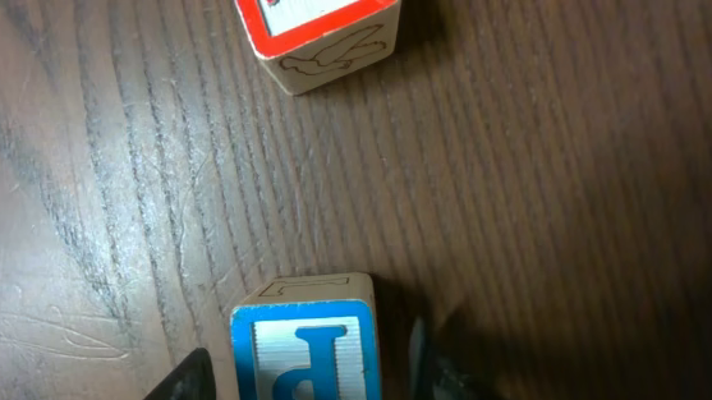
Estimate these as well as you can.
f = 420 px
Gripper needs to face the cube @ (303,323). What's the shift across and up/down?
0.1 centimeters to the right and 1.9 centimeters up
How far back from the lens is the cube @ (303,323)?
8.4 centimeters
